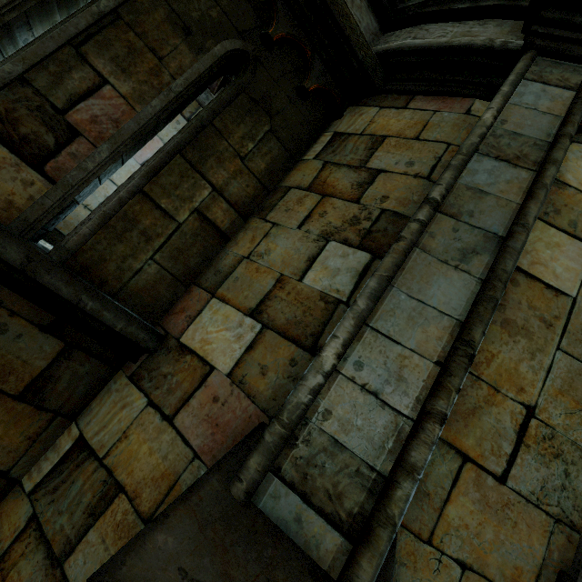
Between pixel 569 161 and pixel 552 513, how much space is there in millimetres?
2486

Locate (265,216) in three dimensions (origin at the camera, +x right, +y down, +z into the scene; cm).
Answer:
(-24, -70, 276)

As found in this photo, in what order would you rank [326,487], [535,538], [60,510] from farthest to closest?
[60,510] > [535,538] > [326,487]

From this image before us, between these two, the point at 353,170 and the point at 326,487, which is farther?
the point at 353,170

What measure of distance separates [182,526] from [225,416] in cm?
70

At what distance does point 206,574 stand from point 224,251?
2.19 m

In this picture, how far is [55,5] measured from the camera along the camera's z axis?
2.13 metres

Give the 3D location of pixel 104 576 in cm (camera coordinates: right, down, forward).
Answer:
(-65, 99, 101)

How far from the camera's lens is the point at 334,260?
2256mm

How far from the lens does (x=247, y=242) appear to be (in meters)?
2.65

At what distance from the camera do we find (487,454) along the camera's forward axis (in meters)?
1.64

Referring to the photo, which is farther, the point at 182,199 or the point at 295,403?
the point at 182,199

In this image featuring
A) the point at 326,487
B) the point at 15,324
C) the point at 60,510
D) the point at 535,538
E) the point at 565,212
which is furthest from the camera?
the point at 565,212

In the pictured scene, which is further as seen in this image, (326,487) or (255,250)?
(255,250)

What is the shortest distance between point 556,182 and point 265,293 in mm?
2413

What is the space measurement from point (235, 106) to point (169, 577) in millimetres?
3234

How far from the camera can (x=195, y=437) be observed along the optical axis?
73.2 inches

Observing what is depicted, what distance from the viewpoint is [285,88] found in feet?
9.73

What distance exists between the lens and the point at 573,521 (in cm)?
154

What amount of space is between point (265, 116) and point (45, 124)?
5.84 ft

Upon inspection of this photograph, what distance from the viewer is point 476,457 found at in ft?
5.37

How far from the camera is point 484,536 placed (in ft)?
4.99

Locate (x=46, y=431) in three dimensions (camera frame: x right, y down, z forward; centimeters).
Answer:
(-175, 101, 209)
